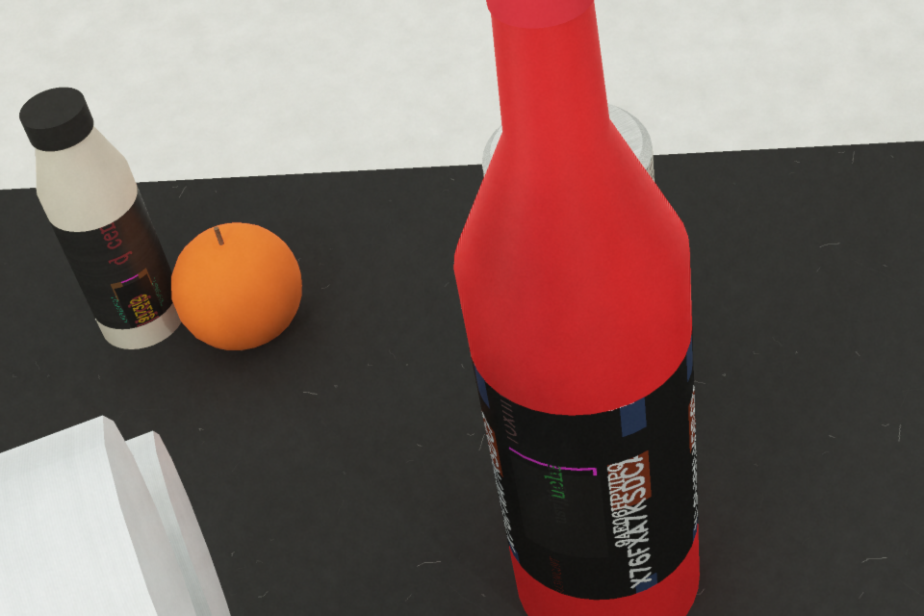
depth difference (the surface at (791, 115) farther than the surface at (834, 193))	1097 mm
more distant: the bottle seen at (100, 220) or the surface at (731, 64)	The surface at (731, 64)
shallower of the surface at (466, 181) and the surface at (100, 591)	The surface at (100, 591)
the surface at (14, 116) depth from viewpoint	2057 mm
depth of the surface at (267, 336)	684 mm
